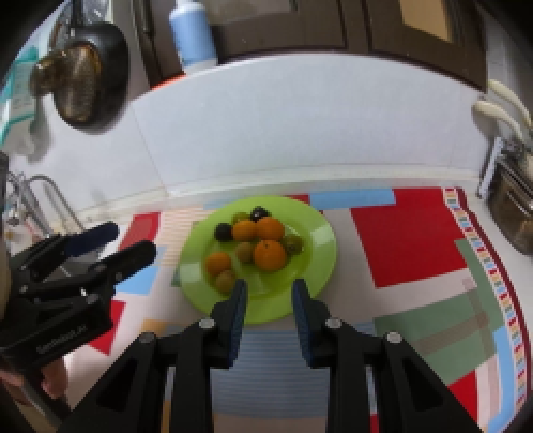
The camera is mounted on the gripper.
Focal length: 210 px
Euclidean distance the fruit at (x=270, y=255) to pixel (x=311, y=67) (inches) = 10.3
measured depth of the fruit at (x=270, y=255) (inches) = 9.5
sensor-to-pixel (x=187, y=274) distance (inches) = 10.1
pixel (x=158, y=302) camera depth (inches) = 9.7
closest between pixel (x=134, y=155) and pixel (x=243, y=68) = pixel (x=243, y=68)
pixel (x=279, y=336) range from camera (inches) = 7.9
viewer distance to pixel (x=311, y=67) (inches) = 8.4
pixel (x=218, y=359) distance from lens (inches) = 2.4
